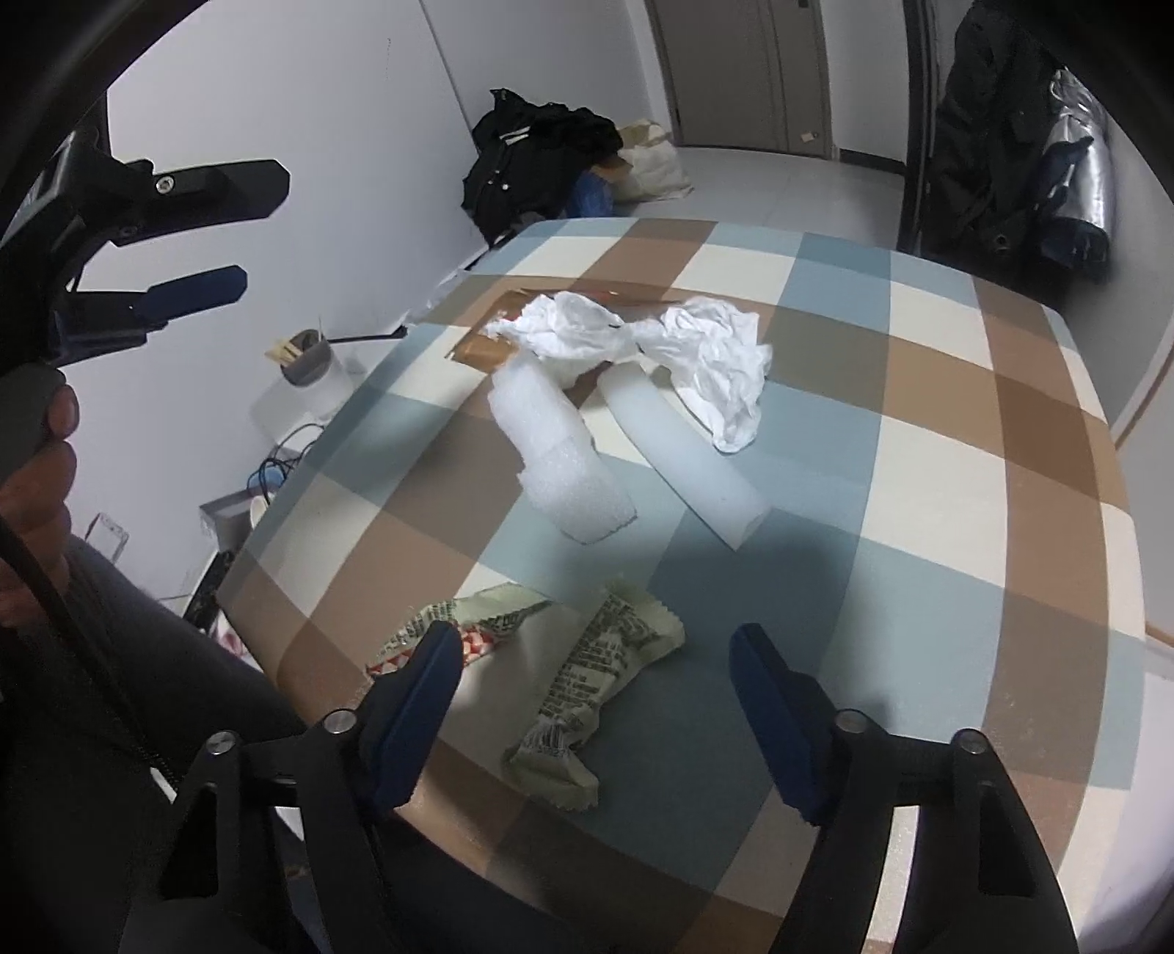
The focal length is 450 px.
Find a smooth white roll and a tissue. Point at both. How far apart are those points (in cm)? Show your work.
Smooth white roll: pixel (683, 455), depth ≈ 16.2 cm
Tissue: pixel (660, 345), depth ≈ 16.0 cm
Offset in the image plane ≈ 4.2 cm
Depth offset = 16.2 − 16.0 = 0.2 cm
Straight-line distance = √(offset in the image plane² + depth offset²) = √(4.2² + 0.2²) = 4.2 cm
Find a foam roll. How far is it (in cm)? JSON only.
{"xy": [565, 463], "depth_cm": 13.7}
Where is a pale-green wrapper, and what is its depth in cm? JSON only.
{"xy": [588, 690], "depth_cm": 12.6}
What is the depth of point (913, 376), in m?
0.167
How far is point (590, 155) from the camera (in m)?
0.936
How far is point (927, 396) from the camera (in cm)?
15.9
